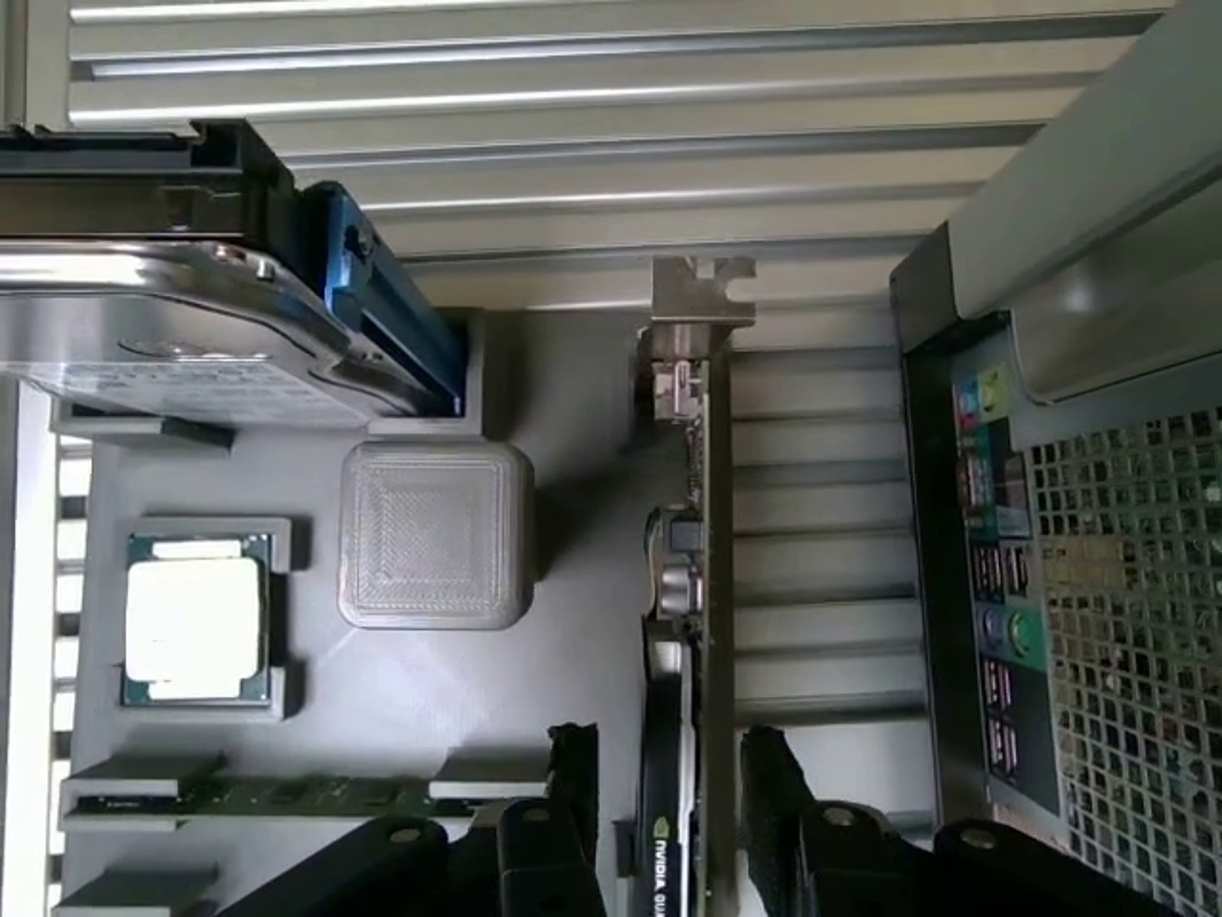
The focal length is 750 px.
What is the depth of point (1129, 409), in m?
0.161
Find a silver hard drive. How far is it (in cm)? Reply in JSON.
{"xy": [174, 325], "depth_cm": 13.2}
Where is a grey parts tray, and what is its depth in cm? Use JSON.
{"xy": [575, 440], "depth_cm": 25.7}
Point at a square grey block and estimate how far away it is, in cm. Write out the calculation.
Position in the image: (436, 537)
Edge pixels: (340, 533), (533, 533)
Size in the image = 533 - 340 = 193 px
Real size ~ 2.9 cm
Distance = focal length * real size / size in the image = 750 * 2.9 / 193 = 11.3 cm
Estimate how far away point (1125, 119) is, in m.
0.138
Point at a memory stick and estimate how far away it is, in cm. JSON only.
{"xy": [251, 791], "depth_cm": 23.3}
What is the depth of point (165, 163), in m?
0.109
